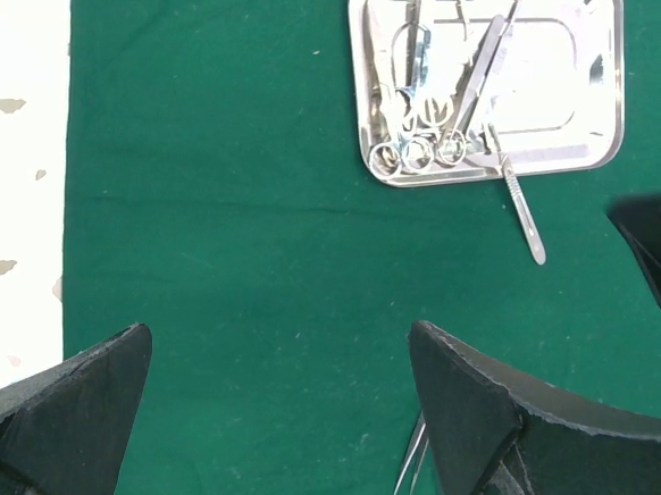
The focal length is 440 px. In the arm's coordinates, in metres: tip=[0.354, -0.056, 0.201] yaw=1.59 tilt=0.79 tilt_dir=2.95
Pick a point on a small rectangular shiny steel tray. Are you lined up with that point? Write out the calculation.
Small rectangular shiny steel tray: at (559, 108)
Spot straight below the gripper: (238, 270)
Gap right in the picture ≈ 0.276 m
Gap up in the picture ≈ 0.134 m
Picture right, in the arm's axes = (cos(yaw), sin(yaw)) = (cos(1.59), sin(1.59)) = (-0.019, 1.000)
Picture up, in the arm's axes = (-sin(yaw), cos(yaw)) = (-1.000, -0.019)
Move = gap right × picture right + gap up × picture up = 0.276 × (-0.019, 1.000) + 0.134 × (-1.000, -0.019) = (-0.139, 0.273) m
Target = tip + move = (0.354, -0.056) + (-0.139, 0.273) = (0.215, 0.217) m
Distance to move = √((-0.139)² + 0.273²) = 0.306 m
Lined up (within 0.02 m)? 0.306 ≥ 0.02, so no
